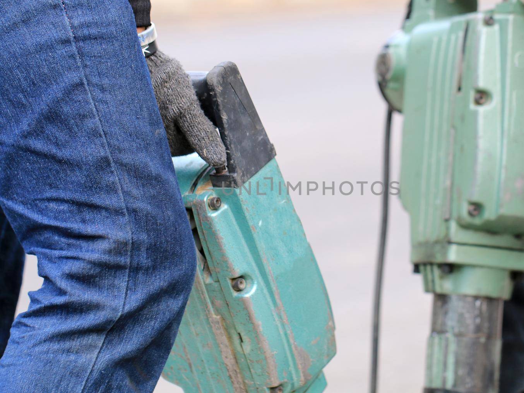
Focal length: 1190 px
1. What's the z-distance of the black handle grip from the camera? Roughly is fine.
1.3 metres, roughly.
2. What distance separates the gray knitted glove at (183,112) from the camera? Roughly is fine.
It's roughly 1.3 metres from the lens.
